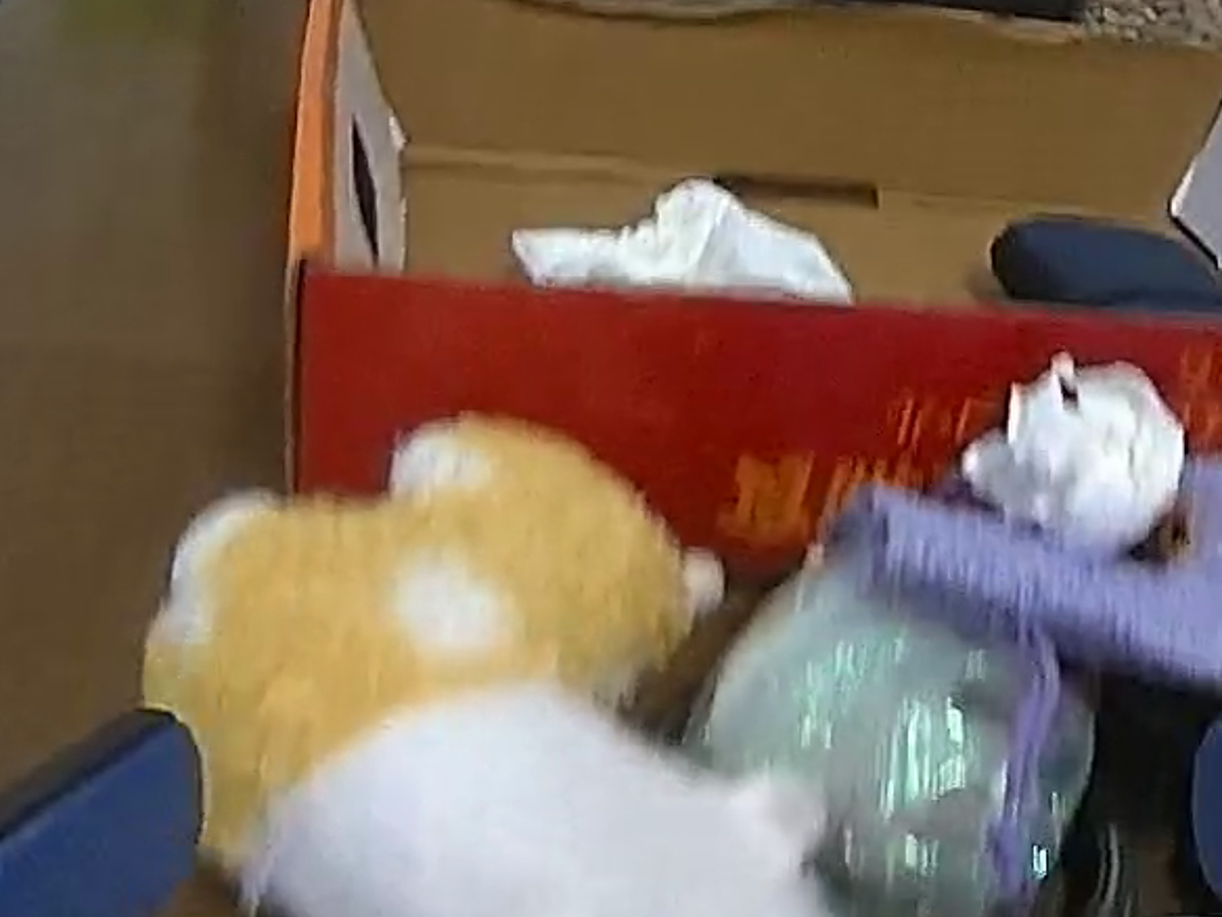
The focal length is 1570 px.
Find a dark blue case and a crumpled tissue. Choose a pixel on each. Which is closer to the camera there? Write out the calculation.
Dark blue case: pixel (1114, 269), depth ≈ 44.1 cm
Crumpled tissue: pixel (1082, 449), depth ≈ 27.2 cm
Depths: 27.2 < 44.1
Answer: crumpled tissue
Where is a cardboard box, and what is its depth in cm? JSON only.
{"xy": [923, 386], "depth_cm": 31.2}
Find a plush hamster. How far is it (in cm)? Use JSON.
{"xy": [480, 733], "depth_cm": 20.9}
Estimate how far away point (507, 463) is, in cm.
26.3
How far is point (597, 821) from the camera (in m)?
0.202
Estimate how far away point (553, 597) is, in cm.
24.2
